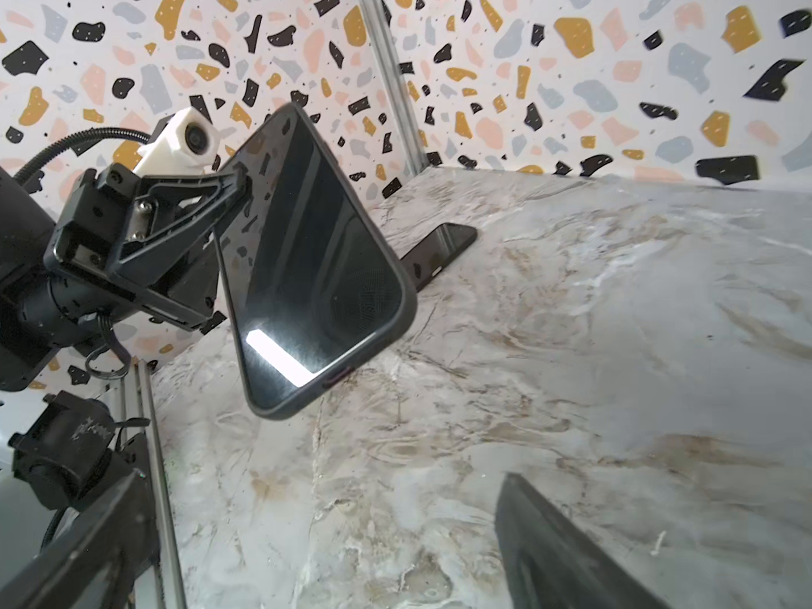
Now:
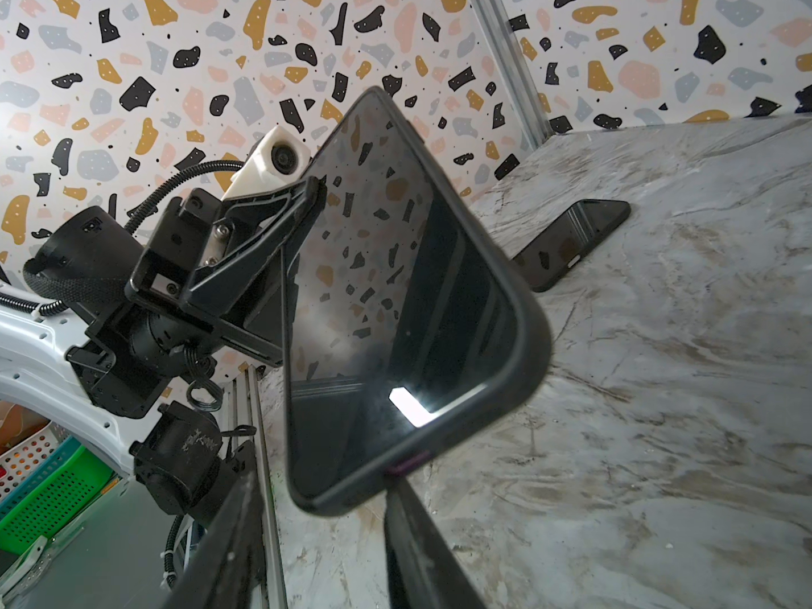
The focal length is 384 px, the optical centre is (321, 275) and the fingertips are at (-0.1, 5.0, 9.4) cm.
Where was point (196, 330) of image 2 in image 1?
[115, 298]
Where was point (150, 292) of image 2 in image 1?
[73, 263]
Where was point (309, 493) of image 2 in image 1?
[266, 405]
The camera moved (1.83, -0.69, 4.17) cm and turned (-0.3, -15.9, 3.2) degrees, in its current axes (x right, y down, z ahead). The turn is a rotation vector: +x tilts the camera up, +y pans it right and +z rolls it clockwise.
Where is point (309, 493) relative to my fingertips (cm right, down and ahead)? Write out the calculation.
Same point in image 1: (266, 405)
Lens distortion: small
With the camera's turn undone = (266, 405) rotated by (0.3, 15.9, -3.2) degrees = (381, 403)
Parallax in y = 403 - 493 = -90 px
Pixels from centre = 403 - 275 = 128 px
Depth = (focal length × move down - pixels from centre × move ahead) / parallax = (384 × (-0.69) - 128 × 4.17) / (-90) = (-264.96 - 533.76) / (-90) = -798.72 / (-90) = 8.9 cm
Right of the camera ≈ -0.3 cm
Down from the camera ≈ 4.7 cm
From the fingertips = (right, down, depth) - fingertips = (-0.3, 4.7, 8.9) - (-0.1, 5.0, 9.4) = (-0.2, -0.3, -0.5) cm
Between the fingers? yes
